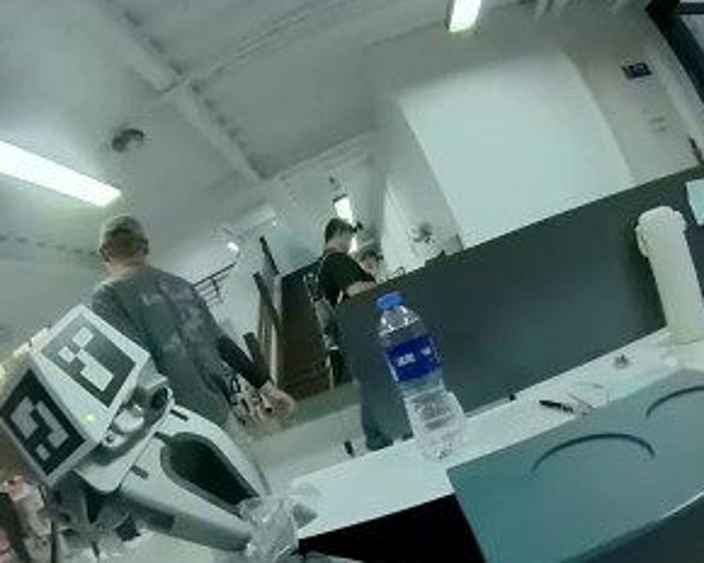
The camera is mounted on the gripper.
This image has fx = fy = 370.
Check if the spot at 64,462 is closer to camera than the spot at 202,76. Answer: Yes.
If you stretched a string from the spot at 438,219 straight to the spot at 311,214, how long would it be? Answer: 6.1 ft.
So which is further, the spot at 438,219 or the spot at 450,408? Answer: The spot at 438,219.
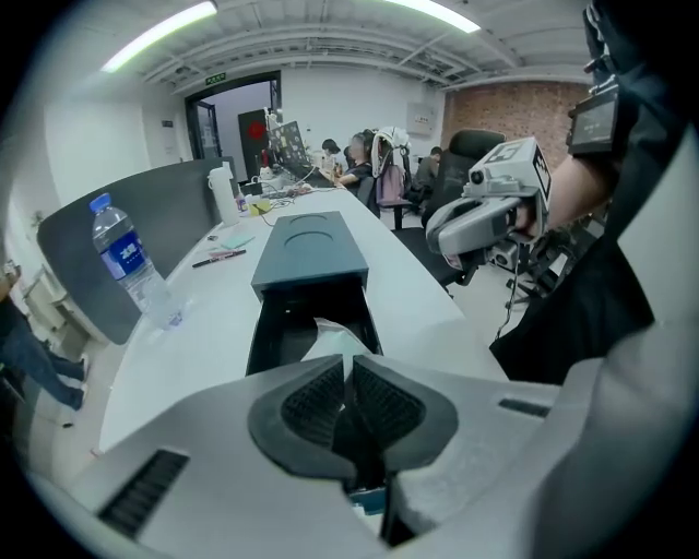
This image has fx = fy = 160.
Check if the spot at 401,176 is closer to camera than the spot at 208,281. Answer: No.
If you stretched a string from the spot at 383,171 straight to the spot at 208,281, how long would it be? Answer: 4.5 ft.
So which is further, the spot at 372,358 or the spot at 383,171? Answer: The spot at 383,171.
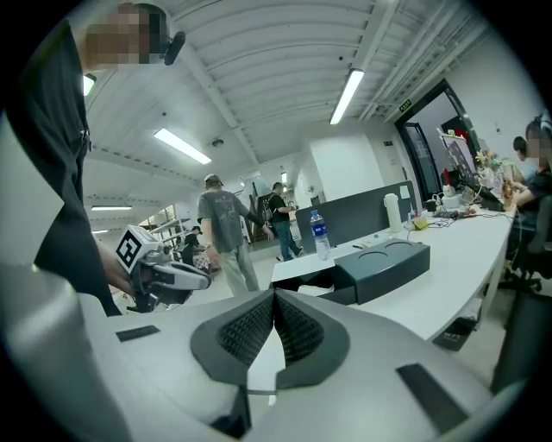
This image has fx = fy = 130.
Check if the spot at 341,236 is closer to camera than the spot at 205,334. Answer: No.
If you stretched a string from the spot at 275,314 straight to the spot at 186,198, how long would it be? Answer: 15.5 ft.
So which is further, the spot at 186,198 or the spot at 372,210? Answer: The spot at 186,198.
